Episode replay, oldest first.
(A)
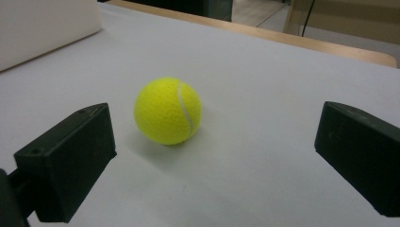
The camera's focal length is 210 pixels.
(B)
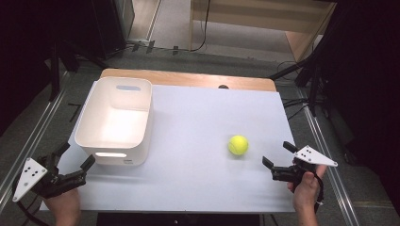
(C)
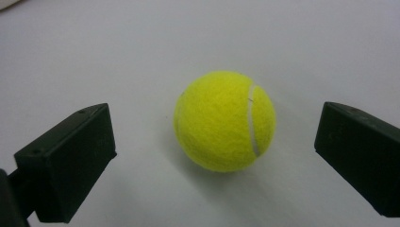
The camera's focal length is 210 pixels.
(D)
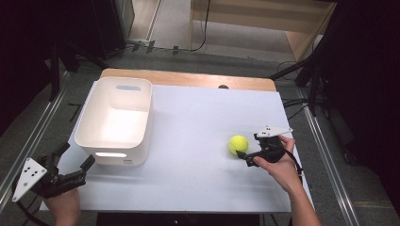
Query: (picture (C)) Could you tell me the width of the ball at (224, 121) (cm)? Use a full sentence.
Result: Measured across, the ball at (224, 121) comes to 6.1 cm.
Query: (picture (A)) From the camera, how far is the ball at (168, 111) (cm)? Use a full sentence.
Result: The range from the camera to the ball at (168, 111) is 17.7 cm.
